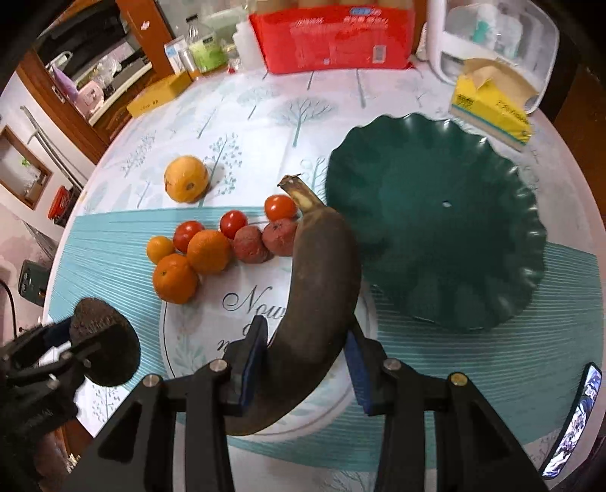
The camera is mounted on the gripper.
[INFO] depth gap pixel (x=251, y=163) vs pixel (x=163, y=294): 7.6 cm.
